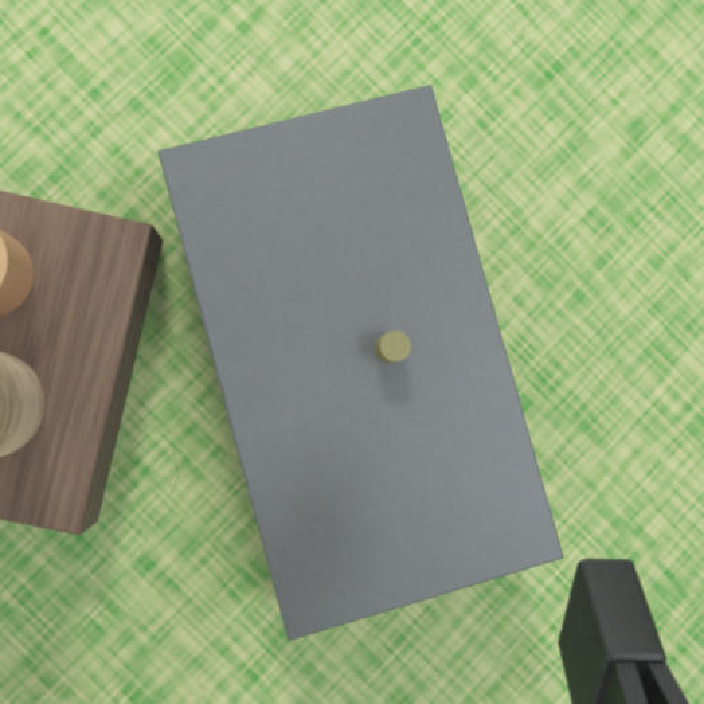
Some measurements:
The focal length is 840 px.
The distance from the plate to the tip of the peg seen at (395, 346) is 0.4in.
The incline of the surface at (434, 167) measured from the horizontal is 0°.
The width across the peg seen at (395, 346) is 0.3in.
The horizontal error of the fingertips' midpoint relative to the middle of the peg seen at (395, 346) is 2.0in.
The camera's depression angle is 84°.
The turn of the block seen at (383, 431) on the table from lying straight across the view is 75°.
